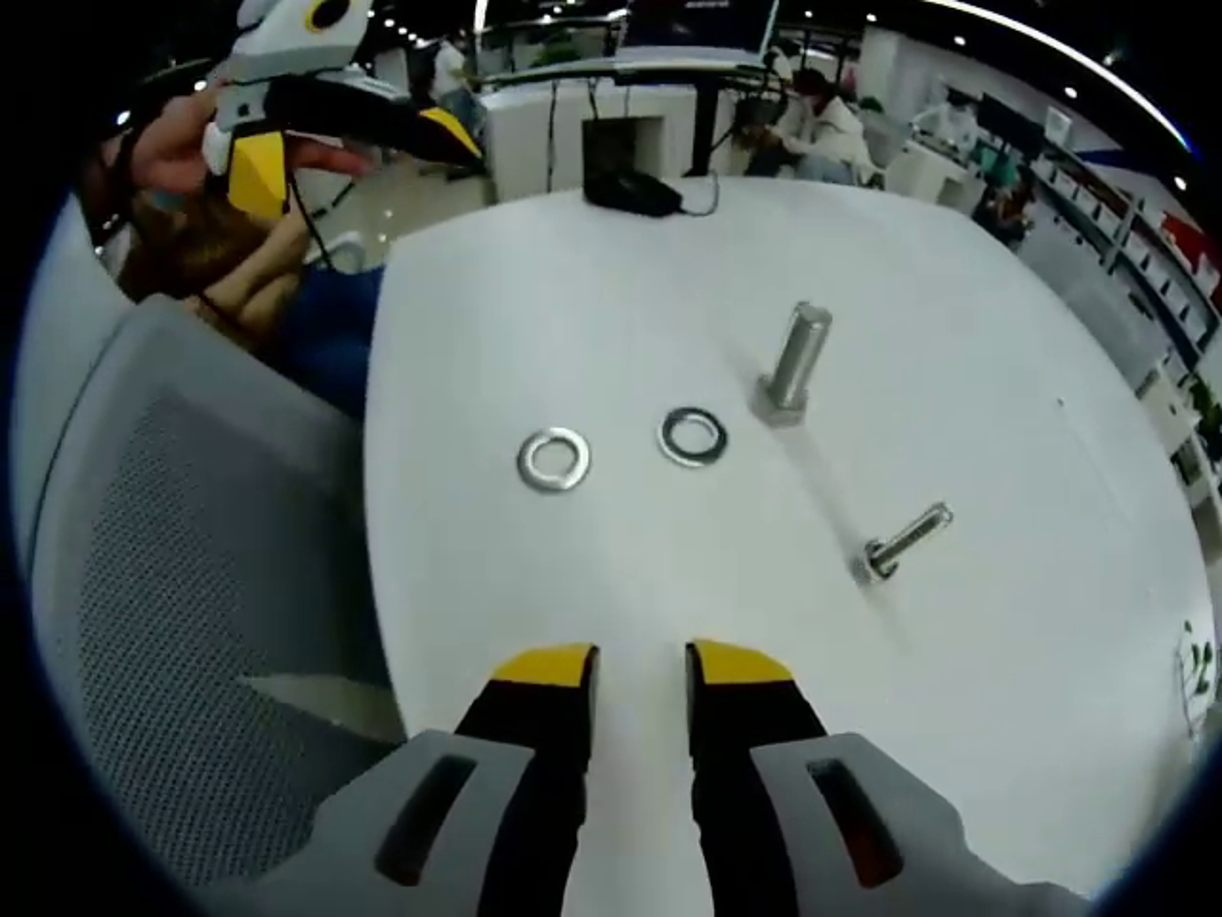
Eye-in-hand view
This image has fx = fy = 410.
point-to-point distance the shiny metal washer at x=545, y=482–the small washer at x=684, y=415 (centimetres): 8
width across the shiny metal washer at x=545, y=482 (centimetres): 4
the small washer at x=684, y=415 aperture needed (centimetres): 3
